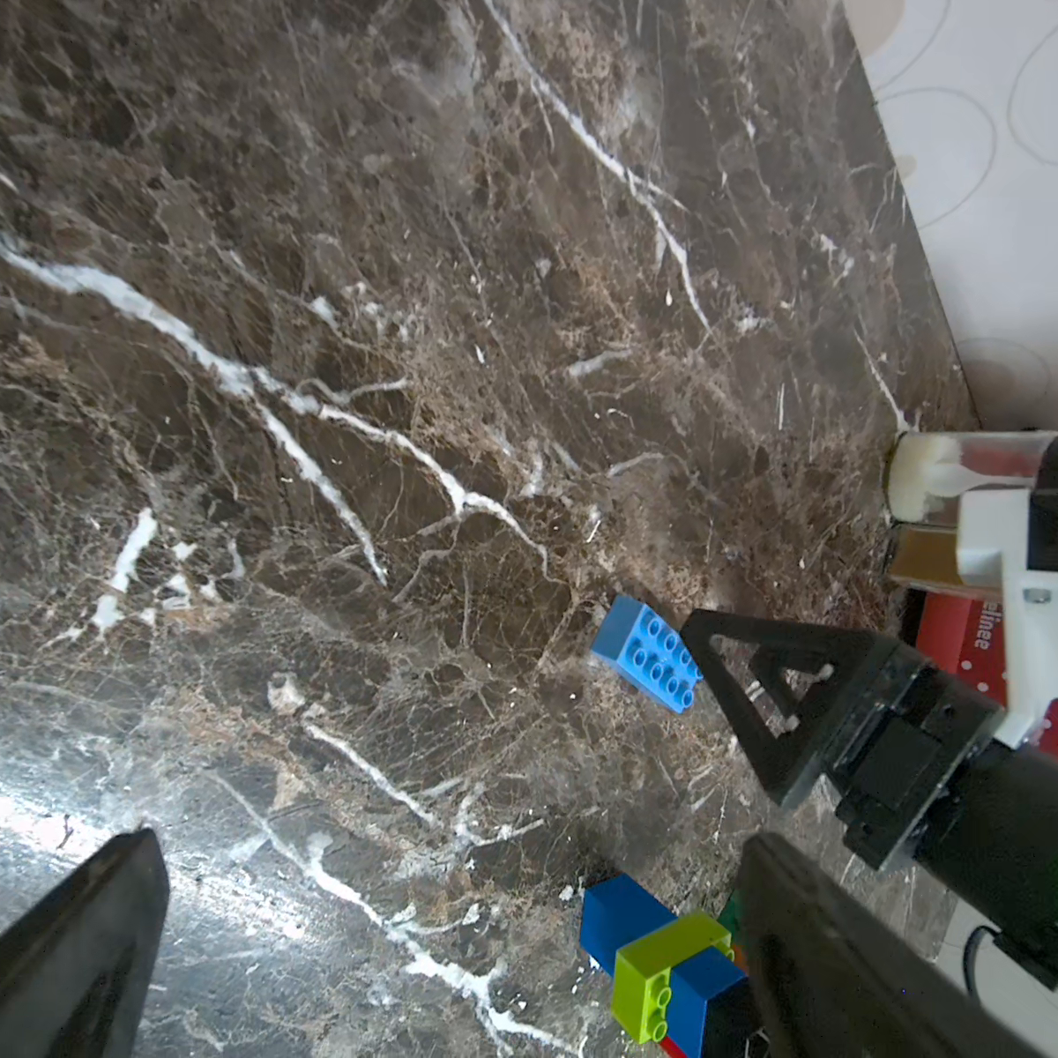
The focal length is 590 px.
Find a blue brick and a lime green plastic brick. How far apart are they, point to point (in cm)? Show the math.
Blue brick: at (637, 644), depth ≈ 30.0 cm
Lime green plastic brick: at (690, 935), depth ≈ 30.0 cm
Offset in the image plane ≈ 14.0 cm
Depth offset = 30.0 - 30.0 = 0.0 cm
Total distance = √(offset in the image plane² + depth offset²) = √(14.0² + 0.0²) = 14.0 cm
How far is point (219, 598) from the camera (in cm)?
20.9
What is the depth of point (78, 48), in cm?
17.1
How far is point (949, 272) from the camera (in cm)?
48.2
